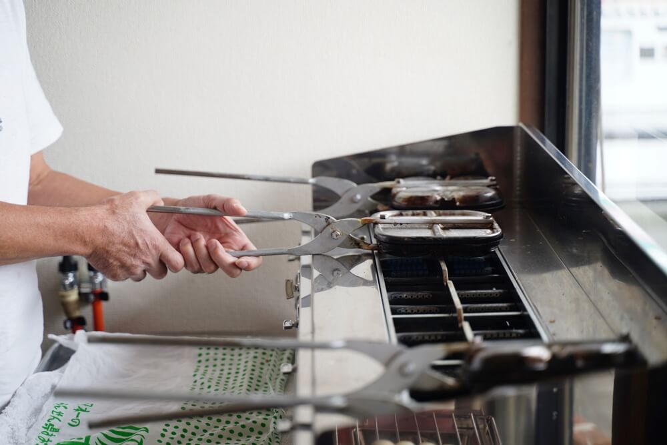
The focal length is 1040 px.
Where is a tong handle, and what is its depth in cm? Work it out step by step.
Location: (237, 176)
Edge pixels: (155, 171), (311, 181)
Apparent size = sqrt((311 - 155)^2 + (181 - 171)^2) = 156 px
Actual size: about 27.3 cm
Distance from the camera = focal length * actual size / apparent size = 1040 * 27.3 / 156 = 182.0 cm
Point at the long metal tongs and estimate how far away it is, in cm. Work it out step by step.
Location: (391, 381)
Edge pixels: (55, 393), (643, 361)
Apparent size = sqrt((643 - 55)^2 + (393 - 361)^2) = 589 px
Actual size: about 67.1 cm
Distance from the camera = focal length * actual size / apparent size = 1040 * 67.1 / 589 = 118.5 cm
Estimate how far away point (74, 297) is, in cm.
213.8
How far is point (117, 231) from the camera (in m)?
1.570
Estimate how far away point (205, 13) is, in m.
2.037
